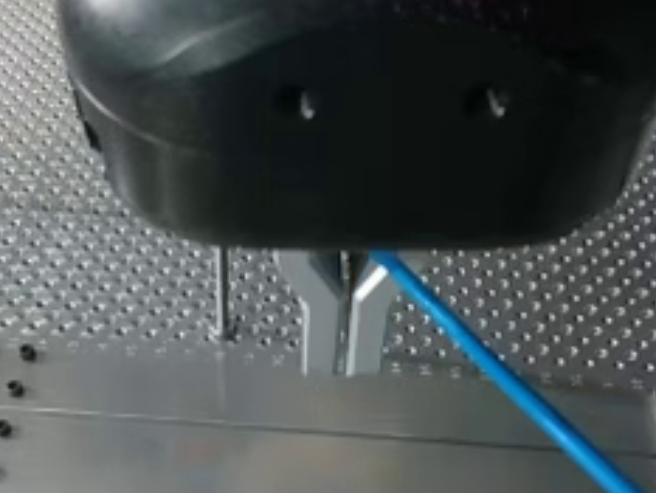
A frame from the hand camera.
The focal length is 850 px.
The spot at pixel <547, 491> — depth?
A: 79.1 inches B: 40.1 inches C: 20.3 inches
-> C
In the actual world, the spot at pixel <142, 480> is how far from the spot at pixel <94, 469>?
A: 1.2 inches B: 2.6 inches C: 0.6 inches D: 5.5 inches
-> A
How far is the spot at pixel <99, 328> from where the picture was taken?
A: 40.1 inches B: 22.8 inches C: 13.0 inches
-> B
Could you estimate how far the spot at pixel <94, 469> is from the camera?
A: 19.7 inches B: 27.8 inches C: 14.0 inches
-> A
Next, the distance between the spot at pixel <547, 491> and the spot at pixel <99, 328>.
A: 6.9 inches B: 12.2 inches
-> B
